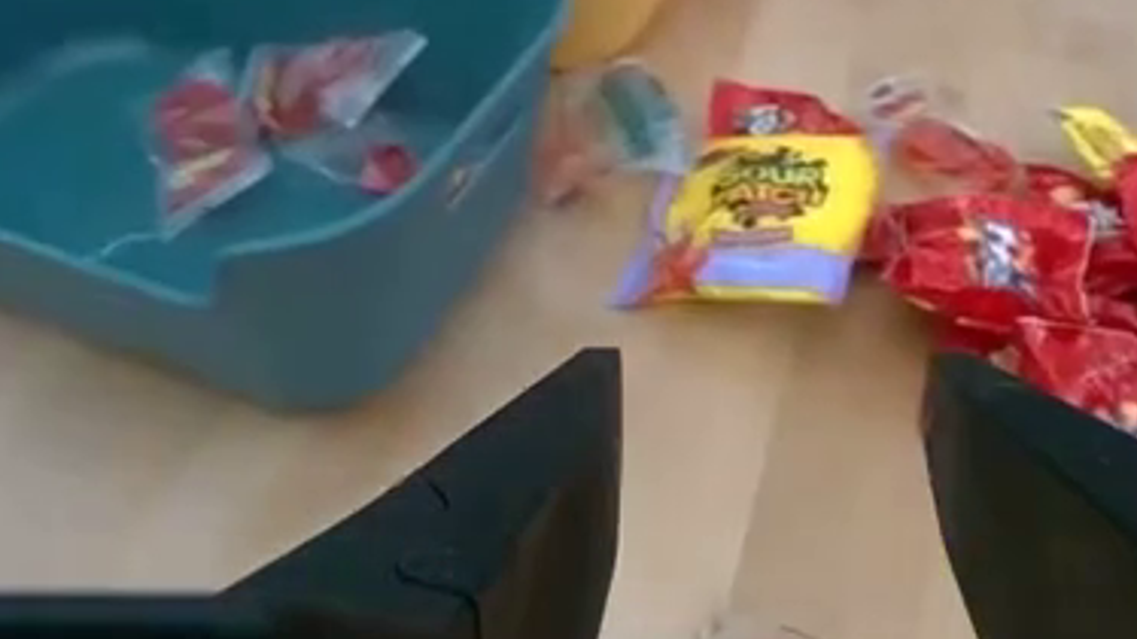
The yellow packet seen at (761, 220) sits 30.6 cm from the camera.
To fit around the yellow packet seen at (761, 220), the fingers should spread 7.3 cm.
